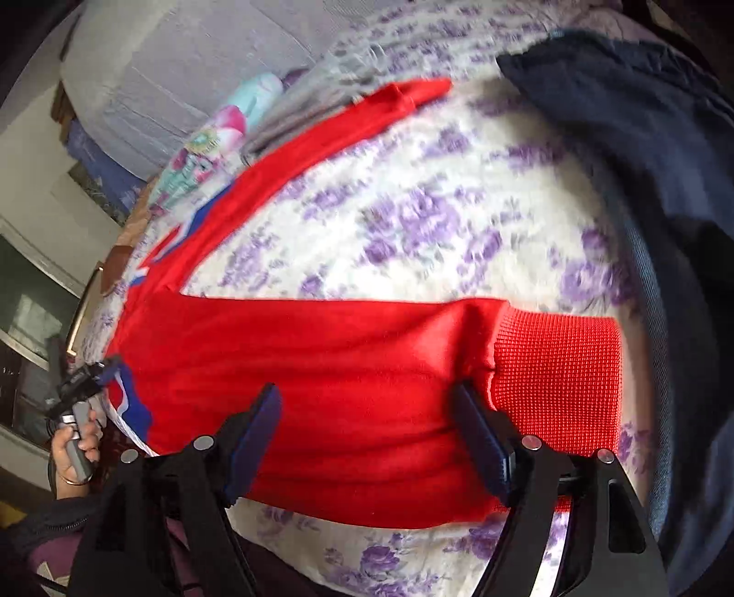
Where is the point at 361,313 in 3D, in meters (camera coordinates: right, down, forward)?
(-0.004, 0.000, 0.140)

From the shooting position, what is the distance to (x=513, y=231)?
0.411 feet

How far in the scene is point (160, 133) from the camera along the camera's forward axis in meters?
0.757

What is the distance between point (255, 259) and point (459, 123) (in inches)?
8.43

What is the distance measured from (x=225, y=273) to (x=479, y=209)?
0.231 metres

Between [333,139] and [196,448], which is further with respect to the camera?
[333,139]

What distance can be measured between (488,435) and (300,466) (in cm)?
8.5

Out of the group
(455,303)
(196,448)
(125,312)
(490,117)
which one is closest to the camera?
(196,448)

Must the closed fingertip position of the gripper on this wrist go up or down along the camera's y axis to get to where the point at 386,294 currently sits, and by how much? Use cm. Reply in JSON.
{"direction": "up", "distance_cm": 4.6}

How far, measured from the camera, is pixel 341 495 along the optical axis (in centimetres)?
10.2

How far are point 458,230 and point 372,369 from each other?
0.086m

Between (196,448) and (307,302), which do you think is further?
(307,302)

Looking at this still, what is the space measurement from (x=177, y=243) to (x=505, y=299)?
0.486 metres

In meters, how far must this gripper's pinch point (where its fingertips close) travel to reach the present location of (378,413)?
0.020

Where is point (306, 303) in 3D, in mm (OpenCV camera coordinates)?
(-36, -6, 160)

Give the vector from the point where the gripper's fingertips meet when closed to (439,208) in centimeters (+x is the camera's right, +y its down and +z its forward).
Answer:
(4.1, -9.9, 2.7)

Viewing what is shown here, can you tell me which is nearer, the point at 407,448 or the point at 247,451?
the point at 247,451

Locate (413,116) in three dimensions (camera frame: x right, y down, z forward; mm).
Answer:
(45, -201, 236)

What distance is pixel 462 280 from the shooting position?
5.04 inches

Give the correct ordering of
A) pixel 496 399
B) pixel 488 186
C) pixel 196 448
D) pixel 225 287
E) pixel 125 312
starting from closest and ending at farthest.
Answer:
1. pixel 196 448
2. pixel 496 399
3. pixel 488 186
4. pixel 225 287
5. pixel 125 312

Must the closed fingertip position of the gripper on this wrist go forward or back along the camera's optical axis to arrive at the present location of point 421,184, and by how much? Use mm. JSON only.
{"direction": "forward", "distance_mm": 46}

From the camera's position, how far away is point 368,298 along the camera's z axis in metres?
0.150

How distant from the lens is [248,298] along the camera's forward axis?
190 millimetres

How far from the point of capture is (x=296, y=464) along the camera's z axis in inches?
4.52

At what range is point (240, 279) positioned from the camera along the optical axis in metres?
0.227

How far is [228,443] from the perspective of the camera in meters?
0.071

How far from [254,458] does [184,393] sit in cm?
14.1
